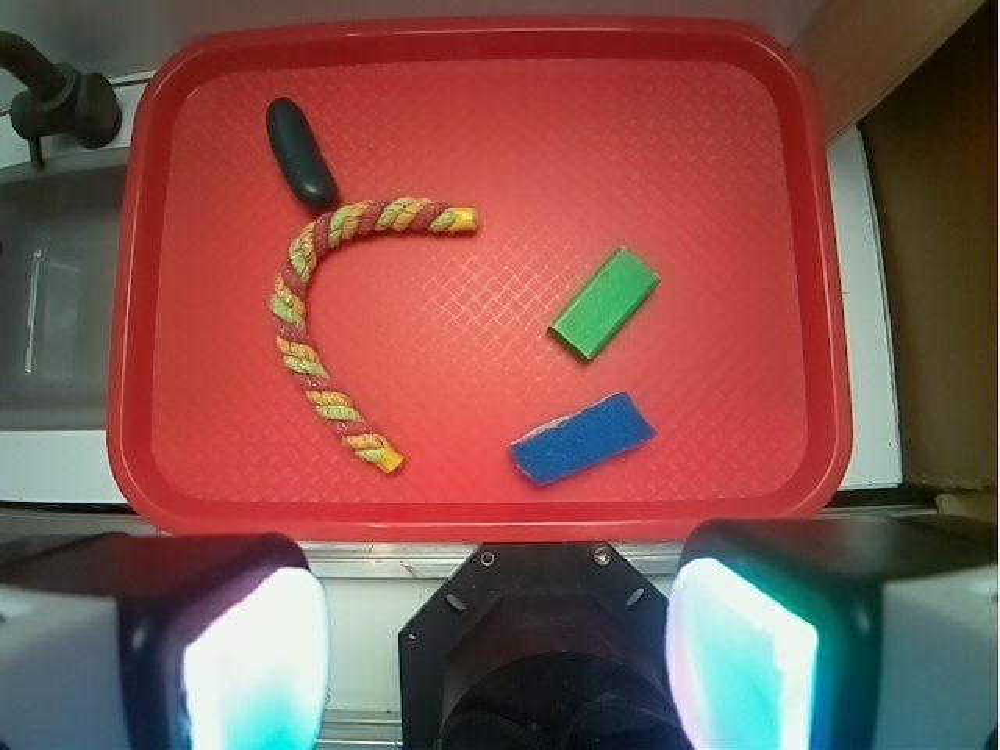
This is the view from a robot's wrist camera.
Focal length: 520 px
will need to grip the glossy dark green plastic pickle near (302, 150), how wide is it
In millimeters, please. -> 25
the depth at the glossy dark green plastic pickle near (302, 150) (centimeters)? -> 29.3
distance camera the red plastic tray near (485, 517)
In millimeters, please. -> 278
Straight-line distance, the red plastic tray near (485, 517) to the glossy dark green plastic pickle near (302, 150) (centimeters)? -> 23.3
